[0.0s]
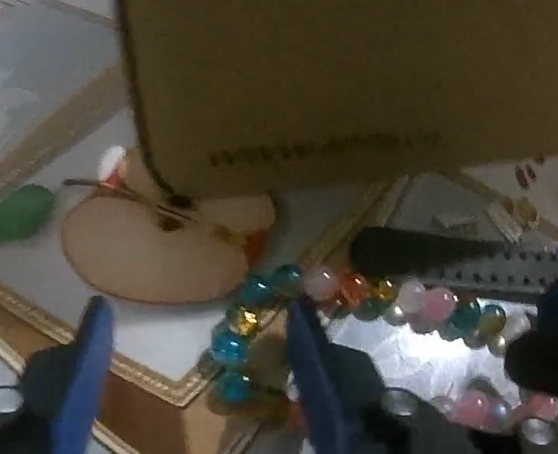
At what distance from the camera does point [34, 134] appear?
~163 millimeters
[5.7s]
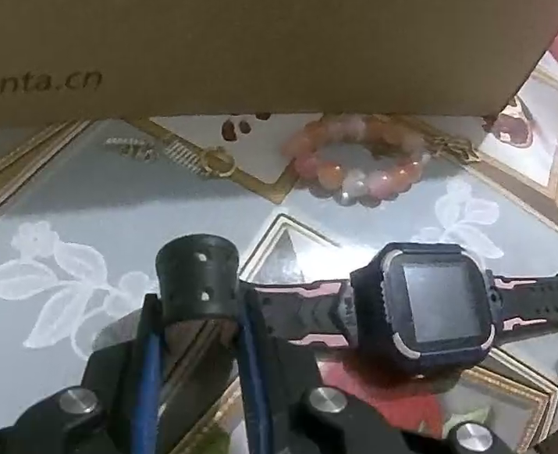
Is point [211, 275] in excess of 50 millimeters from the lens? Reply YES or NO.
YES
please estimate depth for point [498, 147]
~223 millimeters
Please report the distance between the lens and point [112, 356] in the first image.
~124 millimeters
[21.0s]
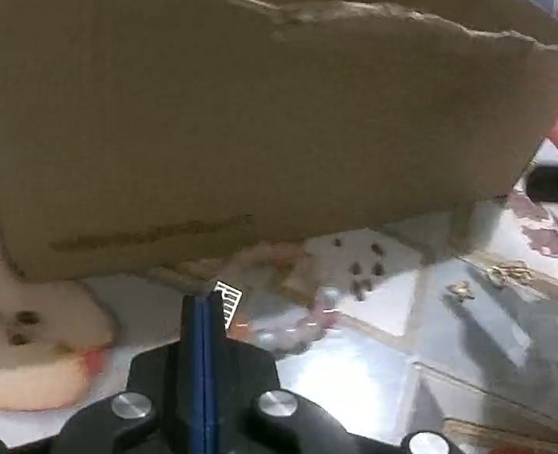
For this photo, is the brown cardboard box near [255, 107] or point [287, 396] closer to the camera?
point [287, 396]
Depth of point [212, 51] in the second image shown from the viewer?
~149 millimeters
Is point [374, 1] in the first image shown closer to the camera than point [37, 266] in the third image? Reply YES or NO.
YES
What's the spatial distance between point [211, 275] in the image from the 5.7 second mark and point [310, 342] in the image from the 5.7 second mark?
~47 millimeters
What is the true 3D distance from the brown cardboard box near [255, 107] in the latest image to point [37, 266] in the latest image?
~94 millimeters
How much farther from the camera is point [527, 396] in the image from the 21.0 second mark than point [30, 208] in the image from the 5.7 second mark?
53 millimeters
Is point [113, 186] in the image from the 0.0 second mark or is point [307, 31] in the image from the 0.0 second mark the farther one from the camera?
point [113, 186] in the image from the 0.0 second mark
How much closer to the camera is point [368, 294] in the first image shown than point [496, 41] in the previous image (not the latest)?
42 millimeters
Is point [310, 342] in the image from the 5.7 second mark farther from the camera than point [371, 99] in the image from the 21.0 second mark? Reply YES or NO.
NO
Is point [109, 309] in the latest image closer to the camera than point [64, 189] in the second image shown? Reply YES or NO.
NO
